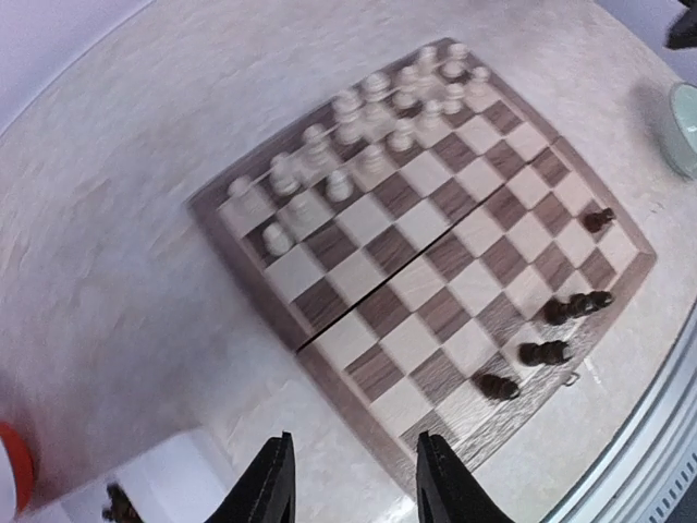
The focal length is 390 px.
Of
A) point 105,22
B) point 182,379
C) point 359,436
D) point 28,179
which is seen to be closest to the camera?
point 359,436

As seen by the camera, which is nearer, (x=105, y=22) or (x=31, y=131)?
(x=31, y=131)

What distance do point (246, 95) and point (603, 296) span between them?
0.34 metres

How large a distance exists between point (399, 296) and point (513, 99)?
0.678 feet

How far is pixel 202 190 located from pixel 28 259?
0.22 meters

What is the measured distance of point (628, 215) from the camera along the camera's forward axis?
0.30 m

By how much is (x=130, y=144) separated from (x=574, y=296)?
418mm

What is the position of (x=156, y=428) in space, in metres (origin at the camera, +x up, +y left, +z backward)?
(-0.134, 0.155, -0.262)

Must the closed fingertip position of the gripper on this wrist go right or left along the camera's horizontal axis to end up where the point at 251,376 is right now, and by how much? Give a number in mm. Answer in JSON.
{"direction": "left", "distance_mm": 75}

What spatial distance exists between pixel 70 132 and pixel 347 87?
31.1 cm

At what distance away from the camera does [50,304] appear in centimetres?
28.7

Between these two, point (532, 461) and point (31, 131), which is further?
point (31, 131)

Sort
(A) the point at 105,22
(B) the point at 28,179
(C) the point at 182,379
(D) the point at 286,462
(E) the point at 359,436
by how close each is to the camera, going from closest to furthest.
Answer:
(D) the point at 286,462, (E) the point at 359,436, (C) the point at 182,379, (B) the point at 28,179, (A) the point at 105,22

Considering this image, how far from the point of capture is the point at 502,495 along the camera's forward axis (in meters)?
0.25

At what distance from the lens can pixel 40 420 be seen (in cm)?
26.0

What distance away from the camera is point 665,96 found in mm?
344

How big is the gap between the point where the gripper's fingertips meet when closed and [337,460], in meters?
0.19

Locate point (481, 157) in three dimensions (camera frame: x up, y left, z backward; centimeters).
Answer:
(8.3, -10.5, -28.6)

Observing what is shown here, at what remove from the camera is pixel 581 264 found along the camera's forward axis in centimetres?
26.5

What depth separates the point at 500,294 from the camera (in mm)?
260

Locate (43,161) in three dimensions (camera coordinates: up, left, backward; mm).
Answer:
(113, 345, -327)

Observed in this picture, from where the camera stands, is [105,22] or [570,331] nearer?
[570,331]

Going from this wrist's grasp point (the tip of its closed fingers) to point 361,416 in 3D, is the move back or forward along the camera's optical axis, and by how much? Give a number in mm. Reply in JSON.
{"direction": "forward", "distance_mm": 147}

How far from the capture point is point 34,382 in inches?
10.57

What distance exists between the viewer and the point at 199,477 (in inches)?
8.75

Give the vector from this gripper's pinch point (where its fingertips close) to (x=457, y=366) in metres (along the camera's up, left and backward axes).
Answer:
(-0.020, -0.072, -0.154)

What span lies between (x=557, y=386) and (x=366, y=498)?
163 millimetres
